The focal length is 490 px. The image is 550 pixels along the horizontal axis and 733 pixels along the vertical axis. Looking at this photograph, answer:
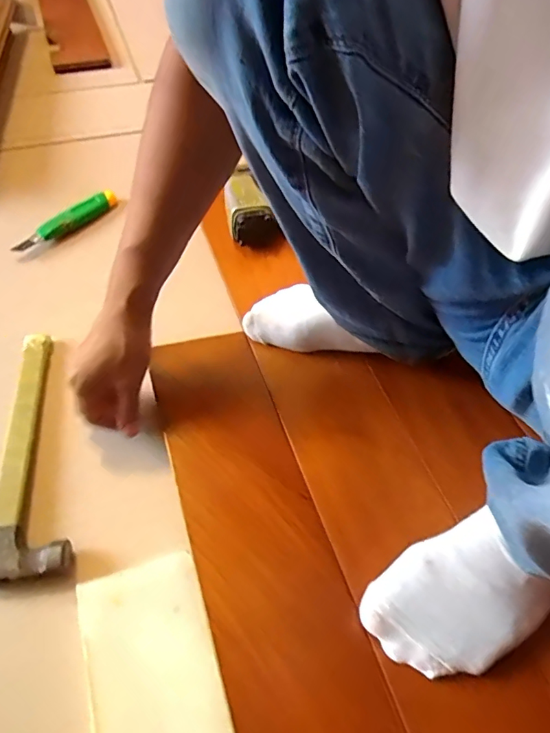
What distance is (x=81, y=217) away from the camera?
70.9 cm

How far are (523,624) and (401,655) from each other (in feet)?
0.33

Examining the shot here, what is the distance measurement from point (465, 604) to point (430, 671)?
57 mm

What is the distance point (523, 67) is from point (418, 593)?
1.199 feet

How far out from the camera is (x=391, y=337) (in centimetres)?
49.9

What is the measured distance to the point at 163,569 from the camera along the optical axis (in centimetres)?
43.1

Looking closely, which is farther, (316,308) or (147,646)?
(316,308)

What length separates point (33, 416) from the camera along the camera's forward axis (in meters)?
0.51

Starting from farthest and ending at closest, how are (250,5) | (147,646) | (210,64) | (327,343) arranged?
(327,343), (147,646), (210,64), (250,5)

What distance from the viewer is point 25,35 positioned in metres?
0.97

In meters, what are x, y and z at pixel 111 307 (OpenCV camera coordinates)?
(-0.150, -0.055, 0.445)

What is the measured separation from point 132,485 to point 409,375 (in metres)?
0.34

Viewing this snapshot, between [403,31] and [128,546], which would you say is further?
[128,546]

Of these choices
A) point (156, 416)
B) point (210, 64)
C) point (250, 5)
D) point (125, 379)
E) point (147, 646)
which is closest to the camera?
point (250, 5)

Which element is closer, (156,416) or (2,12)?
(156,416)

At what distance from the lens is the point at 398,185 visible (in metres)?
0.26

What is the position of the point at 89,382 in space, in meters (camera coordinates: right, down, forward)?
(-0.173, 0.015, 0.453)

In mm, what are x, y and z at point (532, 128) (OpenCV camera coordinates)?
(115, -106, 214)

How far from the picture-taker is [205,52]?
239 millimetres

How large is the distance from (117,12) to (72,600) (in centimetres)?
123.0

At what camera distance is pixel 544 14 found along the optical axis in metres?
0.19

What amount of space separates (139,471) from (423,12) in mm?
449

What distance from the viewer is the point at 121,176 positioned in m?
1.05
